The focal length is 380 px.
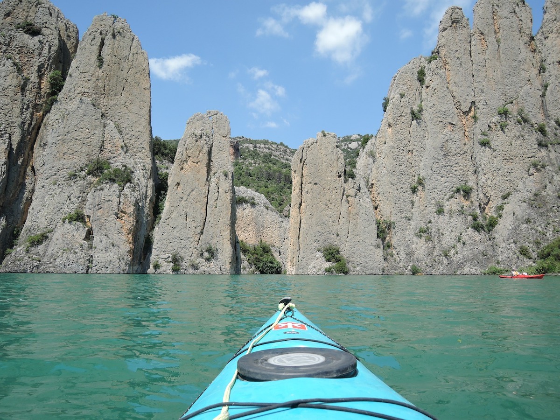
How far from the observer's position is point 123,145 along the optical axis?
3466 cm

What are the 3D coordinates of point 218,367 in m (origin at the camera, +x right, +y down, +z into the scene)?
(-0.86, 2.20, 5.30)

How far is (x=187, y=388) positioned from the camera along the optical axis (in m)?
4.53

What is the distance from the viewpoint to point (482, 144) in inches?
1508

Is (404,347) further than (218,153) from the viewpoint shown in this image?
No

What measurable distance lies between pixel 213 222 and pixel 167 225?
4195 mm

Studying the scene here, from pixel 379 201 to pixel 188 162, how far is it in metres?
19.7

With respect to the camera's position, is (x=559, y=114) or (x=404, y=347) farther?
(x=559, y=114)

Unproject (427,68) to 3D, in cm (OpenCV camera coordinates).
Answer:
(1608, -1547, 4159)

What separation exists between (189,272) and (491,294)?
25.1 metres

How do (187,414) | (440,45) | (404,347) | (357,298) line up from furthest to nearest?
(440,45), (357,298), (404,347), (187,414)

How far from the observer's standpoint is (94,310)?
974cm

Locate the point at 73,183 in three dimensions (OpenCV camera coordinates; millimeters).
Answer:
(-17440, -2227, 32156)

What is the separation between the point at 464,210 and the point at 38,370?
39.2 m

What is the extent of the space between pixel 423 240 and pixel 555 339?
3194 cm

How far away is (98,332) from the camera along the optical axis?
23.6 ft

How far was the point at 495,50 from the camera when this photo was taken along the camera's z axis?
4031 centimetres

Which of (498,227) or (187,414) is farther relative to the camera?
(498,227)

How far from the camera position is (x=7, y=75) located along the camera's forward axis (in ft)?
108

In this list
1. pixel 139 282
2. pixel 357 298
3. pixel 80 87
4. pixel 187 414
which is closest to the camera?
pixel 187 414

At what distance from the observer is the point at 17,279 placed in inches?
775

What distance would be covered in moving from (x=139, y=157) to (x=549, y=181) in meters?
37.9

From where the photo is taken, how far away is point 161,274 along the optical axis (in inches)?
1260
